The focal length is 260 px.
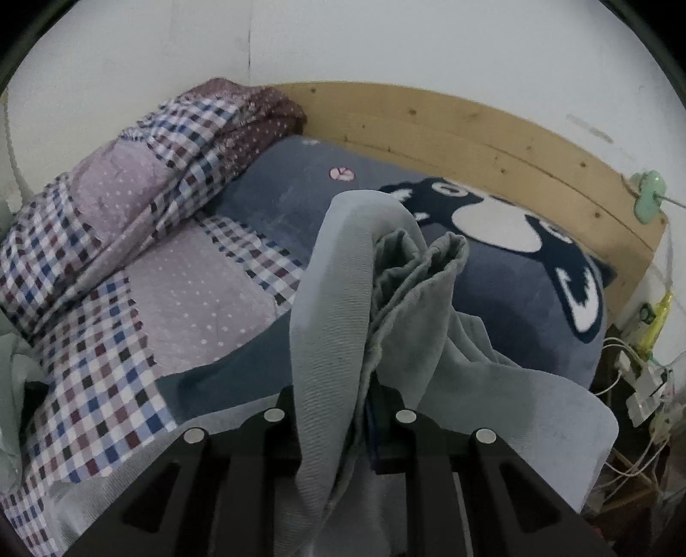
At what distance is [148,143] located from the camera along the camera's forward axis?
432 millimetres

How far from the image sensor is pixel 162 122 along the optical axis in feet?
1.508

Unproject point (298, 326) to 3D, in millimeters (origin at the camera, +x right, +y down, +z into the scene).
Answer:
(-14, 11, 95)

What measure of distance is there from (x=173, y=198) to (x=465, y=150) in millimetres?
697

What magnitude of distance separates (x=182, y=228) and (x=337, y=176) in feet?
1.474

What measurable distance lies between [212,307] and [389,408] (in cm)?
43.1

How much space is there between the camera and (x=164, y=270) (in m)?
0.503

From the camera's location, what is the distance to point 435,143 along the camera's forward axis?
523 mm

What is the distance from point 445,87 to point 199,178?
2.084ft

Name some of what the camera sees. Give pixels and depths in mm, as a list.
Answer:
- pale grey-blue garment (339,309): 101 mm
- wooden headboard (472,124): 438 mm
- rolled checked quilt (142,180): 425 mm
- checked purple quilt (129,343): 352 mm

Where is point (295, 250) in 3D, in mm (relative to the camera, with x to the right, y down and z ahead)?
(-91, -99, 550)

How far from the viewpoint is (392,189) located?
46.4 centimetres

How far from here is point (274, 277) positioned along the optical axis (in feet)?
1.685

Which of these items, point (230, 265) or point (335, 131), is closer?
point (230, 265)

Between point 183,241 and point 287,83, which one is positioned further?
point 287,83

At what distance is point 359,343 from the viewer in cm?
9.8

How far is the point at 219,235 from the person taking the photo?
0.625 m

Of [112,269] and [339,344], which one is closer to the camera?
[339,344]
